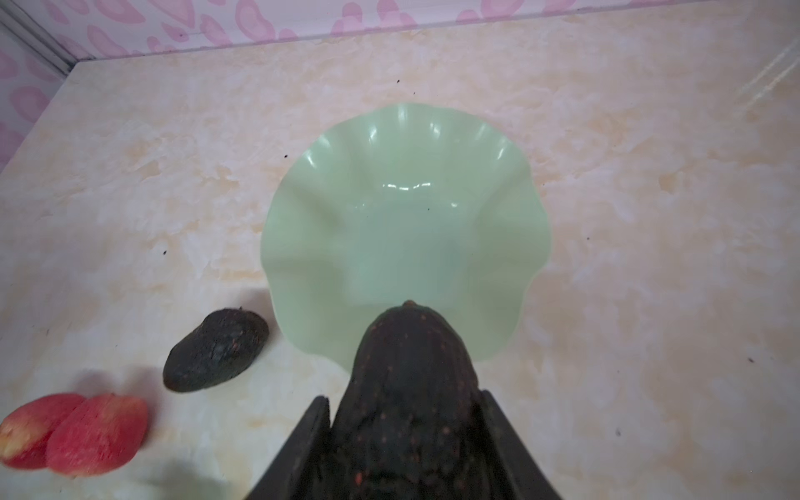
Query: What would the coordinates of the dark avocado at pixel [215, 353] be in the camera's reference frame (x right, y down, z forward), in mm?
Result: -145, 76, 222
